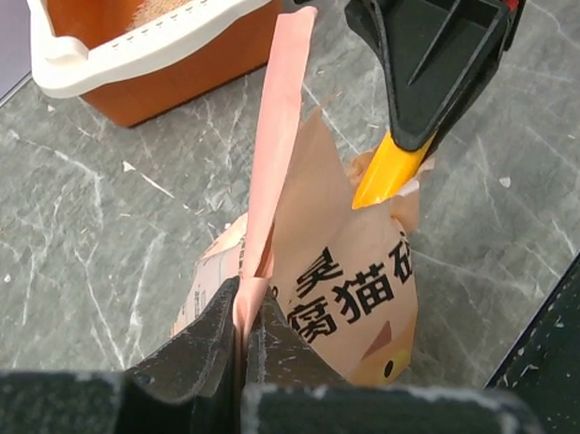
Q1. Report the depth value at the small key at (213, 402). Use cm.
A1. I'd need a view that shows the small key, and this one doesn't.

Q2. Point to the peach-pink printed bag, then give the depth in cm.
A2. (340, 274), 19.2 centimetres

